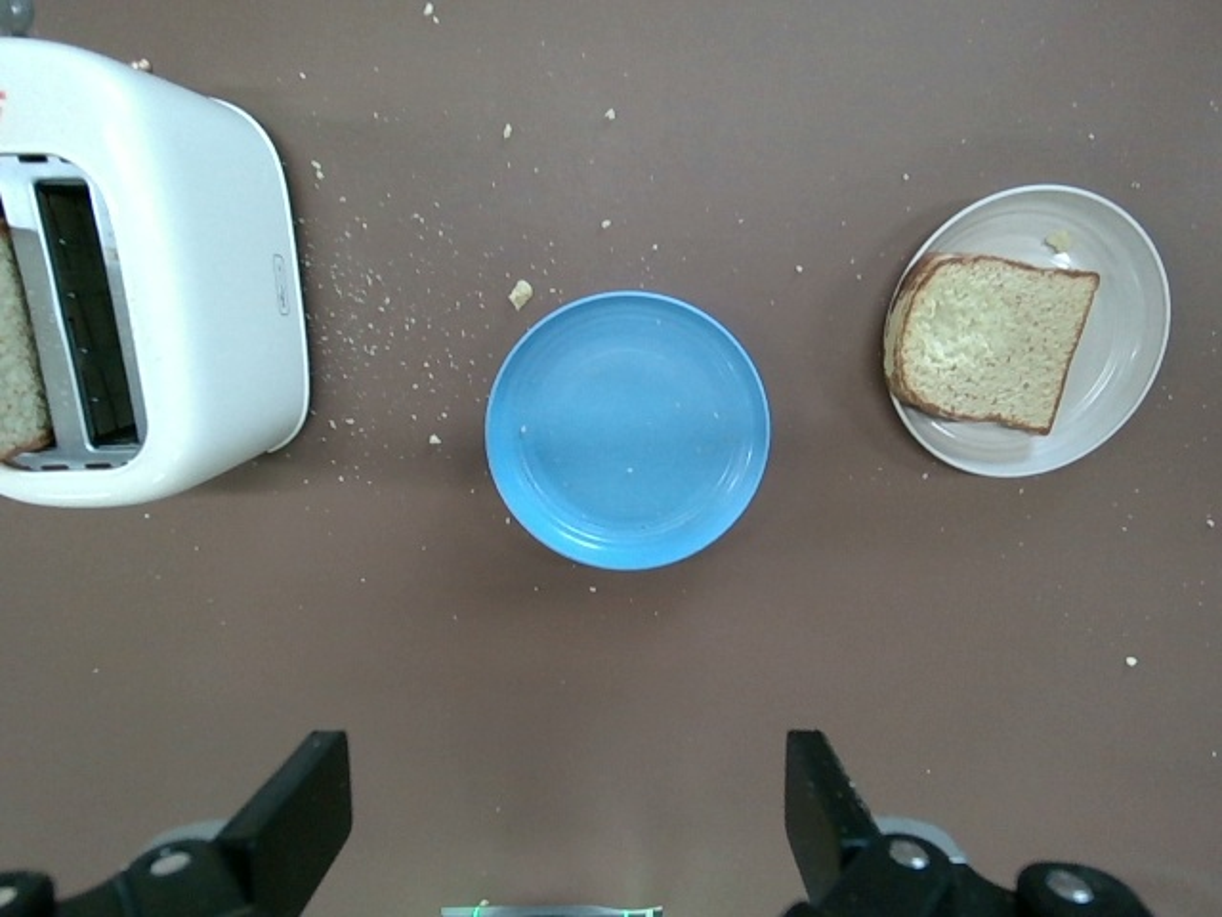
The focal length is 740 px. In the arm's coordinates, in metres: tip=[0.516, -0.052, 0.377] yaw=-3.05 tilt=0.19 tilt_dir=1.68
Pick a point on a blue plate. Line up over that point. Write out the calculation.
Blue plate: pixel (625, 430)
Spot straight below the gripper: (600, 406)
Gap right in the picture ≈ 0.018 m
Gap up in the picture ≈ -0.019 m
Picture right, in the arm's axes = (cos(yaw), sin(yaw)) = (cos(-3.05), sin(-3.05)) = (-0.996, -0.091)
Picture up, in the arm's axes = (-sin(yaw), cos(yaw)) = (0.091, -0.996)
Move = gap right · picture right + gap up · picture up = 0.018 · (-0.996, -0.091) + (-0.019) · (0.091, -0.996) = (-0.020, 0.017) m
Goal = tip + move = (0.516, -0.052) + (-0.020, 0.017) = (0.496, -0.035) m
Distance to move = √((-0.020)² + 0.017²) = 0.026 m
Lined up already (within 0.02 m)? 0.026 ≥ 0.02, so no
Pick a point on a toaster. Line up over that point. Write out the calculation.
Toaster: pixel (146, 211)
Spot straight below the gripper: (600, 406)
Gap right in the picture ≈ -0.207 m
Gap up in the picture ≈ 0.128 m
Picture right, in the arm's axes = (cos(yaw), sin(yaw)) = (cos(-3.05), sin(-3.05)) = (-0.996, -0.091)
Picture up, in the arm's axes = (-sin(yaw), cos(yaw)) = (0.091, -0.996)
Move = gap right · picture right + gap up · picture up = -0.207 · (-0.996, -0.091) + 0.128 · (0.091, -0.996) = (0.218, -0.109) m
Goal = tip + move = (0.516, -0.052) + (0.218, -0.109) = (0.734, -0.161) m
Distance to move = √(0.218² + (-0.109)²) = 0.244 m
Lined up already (within 0.02 m)? 0.244 ≥ 0.02, so no
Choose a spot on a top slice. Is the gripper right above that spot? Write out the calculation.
Top slice: pixel (982, 335)
Spot straight below the gripper: (600, 406)
Gap right in the picture ≈ 0.256 m
Gap up in the picture ≈ 0.048 m
Picture right, in the arm's axes = (cos(yaw), sin(yaw)) = (cos(-3.05), sin(-3.05)) = (-0.996, -0.091)
Picture up, in the arm's axes = (-sin(yaw), cos(yaw)) = (0.091, -0.996)
Move = gap right · picture right + gap up · picture up = 0.256 · (-0.996, -0.091) + 0.048 · (0.091, -0.996) = (-0.251, -0.071) m
Goal = tip + move = (0.516, -0.052) + (-0.251, -0.071) = (0.265, -0.123) m
Distance to move = √((-0.251)² + (-0.071)²) = 0.261 m
Lined up (within 0.02 m)? 0.261 ≥ 0.02, so no
